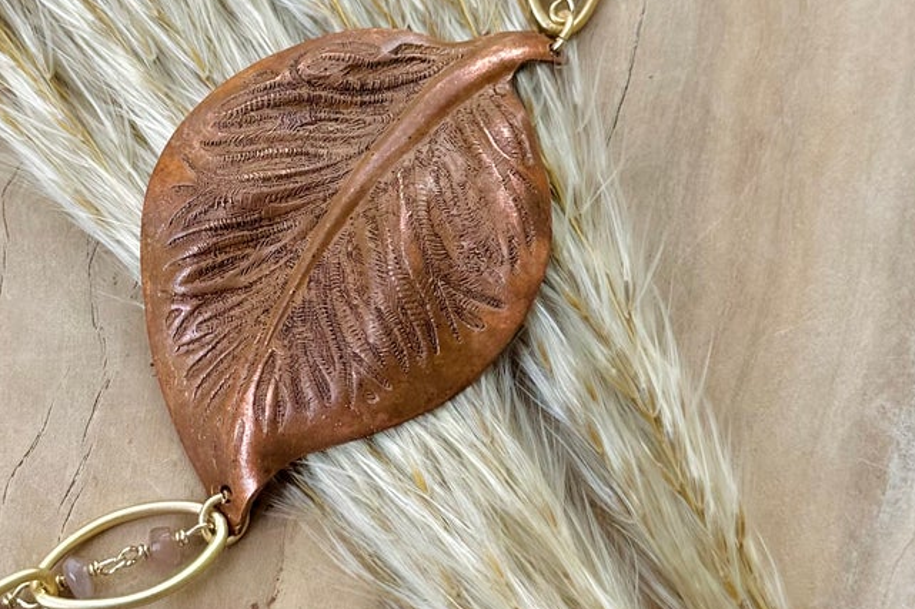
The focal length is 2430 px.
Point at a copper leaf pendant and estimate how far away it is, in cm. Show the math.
Location: (341, 246)
Edges: (187, 454), (506, 30)
Span in pixels = sqrt((506 - 187)^2 + (454 - 30)^2) = 531 px
Physical span: about 4.5 cm
Depth = focal length * physical span / span in pixels = 2430 * 4.5 / 531 = 20.6 cm
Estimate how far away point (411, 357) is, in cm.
20.4
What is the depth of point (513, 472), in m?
0.203
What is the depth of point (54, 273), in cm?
21.7
